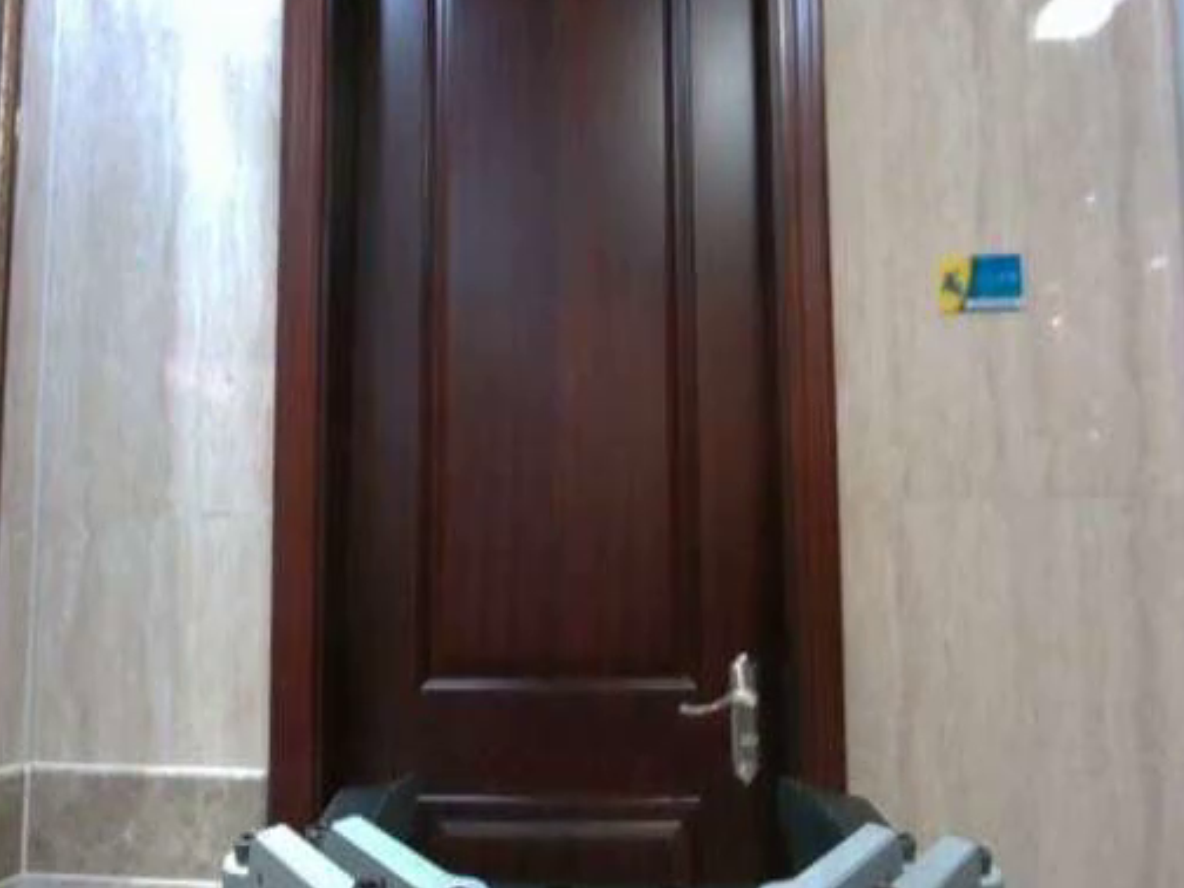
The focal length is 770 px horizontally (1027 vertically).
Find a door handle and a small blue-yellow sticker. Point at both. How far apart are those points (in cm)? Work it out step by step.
Door handle: at (741, 701), depth ≈ 113.8 cm
Small blue-yellow sticker: at (980, 283), depth ≈ 108.6 cm
Difference across the image ≈ 56.1 cm
Depth difference = 113.8 - 108.6 = 5.2 cm
Straight-line distance = √(difference across the image² + depth difference²) = √(56.1² + 5.2²) = 56.3 cm
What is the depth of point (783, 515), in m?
1.11
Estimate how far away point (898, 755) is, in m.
1.04
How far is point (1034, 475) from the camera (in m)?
1.06
